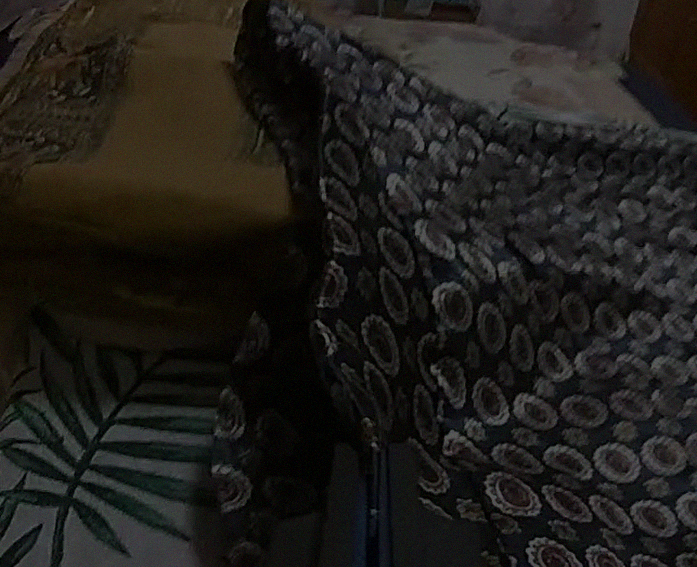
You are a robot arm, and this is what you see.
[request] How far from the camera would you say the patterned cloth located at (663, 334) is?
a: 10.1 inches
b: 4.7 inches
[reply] a
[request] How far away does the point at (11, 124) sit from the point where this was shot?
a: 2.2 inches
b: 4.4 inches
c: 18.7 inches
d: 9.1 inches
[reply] d
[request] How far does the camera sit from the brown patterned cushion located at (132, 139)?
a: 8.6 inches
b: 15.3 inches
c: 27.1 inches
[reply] a
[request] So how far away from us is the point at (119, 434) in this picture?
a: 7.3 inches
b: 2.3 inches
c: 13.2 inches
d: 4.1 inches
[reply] a
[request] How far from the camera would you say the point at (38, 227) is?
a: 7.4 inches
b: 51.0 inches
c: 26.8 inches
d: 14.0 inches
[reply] a
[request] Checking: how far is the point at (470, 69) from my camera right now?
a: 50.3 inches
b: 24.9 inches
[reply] a
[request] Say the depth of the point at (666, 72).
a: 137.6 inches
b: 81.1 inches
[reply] b
